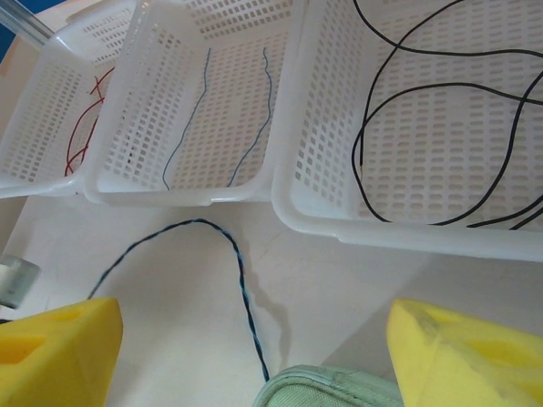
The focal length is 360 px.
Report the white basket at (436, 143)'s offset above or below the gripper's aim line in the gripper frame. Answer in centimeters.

4.4 cm down

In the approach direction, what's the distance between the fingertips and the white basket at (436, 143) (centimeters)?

26.2 cm

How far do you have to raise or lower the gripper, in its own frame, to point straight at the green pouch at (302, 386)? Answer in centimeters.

16.0 cm down

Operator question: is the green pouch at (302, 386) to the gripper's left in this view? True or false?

False

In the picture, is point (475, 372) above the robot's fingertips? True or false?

False

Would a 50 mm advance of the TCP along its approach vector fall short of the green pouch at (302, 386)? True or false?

True

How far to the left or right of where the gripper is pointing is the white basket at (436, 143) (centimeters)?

17.8 cm to the right

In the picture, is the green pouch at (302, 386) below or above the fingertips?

Below

